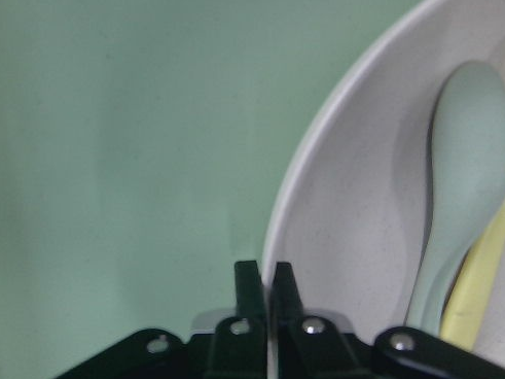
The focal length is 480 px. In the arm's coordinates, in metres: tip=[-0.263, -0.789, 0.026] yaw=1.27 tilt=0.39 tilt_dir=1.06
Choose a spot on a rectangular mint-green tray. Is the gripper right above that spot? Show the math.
Rectangular mint-green tray: pixel (116, 88)
Going straight down, the gripper lands at: (241, 266)
Gap right in the image ≈ -0.040 m
Gap up in the image ≈ 0.067 m
Image right, in the arm's axes = (cos(yaw), sin(yaw)) = (cos(1.27), sin(1.27)) = (0.296, 0.955)
Image up, in the arm's axes = (-sin(yaw), cos(yaw)) = (-0.955, 0.296)
Move = gap right × image right + gap up × image up = -0.040 × (0.296, 0.955) + 0.067 × (-0.955, 0.296) = (-0.076, -0.018) m
Goal = tip + move = (-0.263, -0.789) + (-0.076, -0.018) = (-0.339, -0.807) m
Distance to move = √((-0.076)² + (-0.018)²) = 0.078 m
Lined up (within 0.02 m)? 0.078 ≥ 0.02, so no
